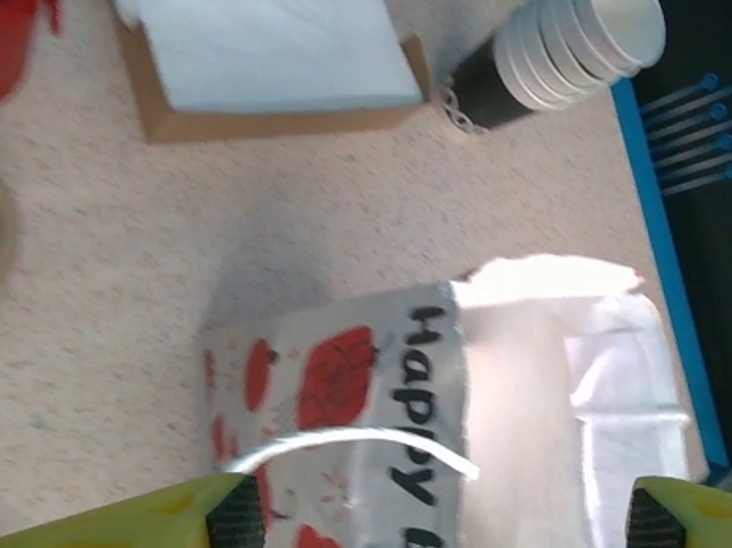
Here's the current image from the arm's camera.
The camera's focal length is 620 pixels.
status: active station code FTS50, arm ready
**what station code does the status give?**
FTS50

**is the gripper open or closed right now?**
it's open

**how far r the fingers from the bag @ (x=354, y=391)**
14.4 cm

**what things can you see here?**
a gift bag with red pictures and black lettering, a stack of paper cups, a brown box with something white in it, a small chain and part of a blue and black rack or tray.

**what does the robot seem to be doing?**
it looks like it's reaching for the gift bag, maybe to grab its handle or put something in it.

